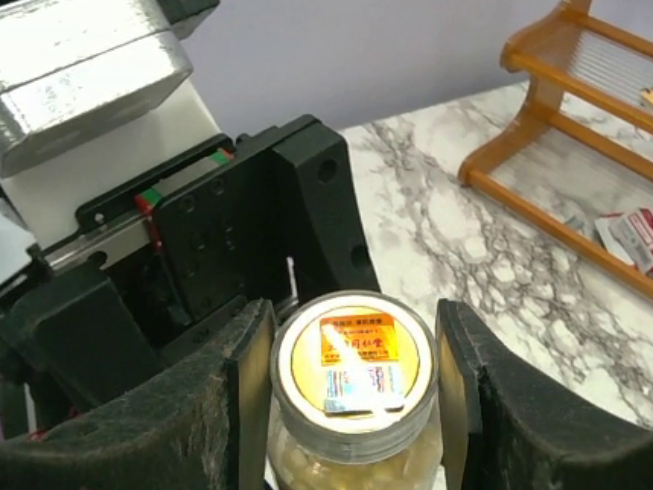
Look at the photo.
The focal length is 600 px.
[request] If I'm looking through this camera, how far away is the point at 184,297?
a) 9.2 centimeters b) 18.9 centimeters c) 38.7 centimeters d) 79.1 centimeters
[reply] b
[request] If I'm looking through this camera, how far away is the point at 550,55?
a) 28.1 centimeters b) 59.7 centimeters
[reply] b
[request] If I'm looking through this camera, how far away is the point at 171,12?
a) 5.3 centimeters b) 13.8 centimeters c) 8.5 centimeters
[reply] b
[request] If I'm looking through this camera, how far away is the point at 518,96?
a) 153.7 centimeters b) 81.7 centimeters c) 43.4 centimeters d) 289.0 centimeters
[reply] b
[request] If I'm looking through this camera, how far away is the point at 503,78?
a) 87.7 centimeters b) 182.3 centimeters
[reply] a
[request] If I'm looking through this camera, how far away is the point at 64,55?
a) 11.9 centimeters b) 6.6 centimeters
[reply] a
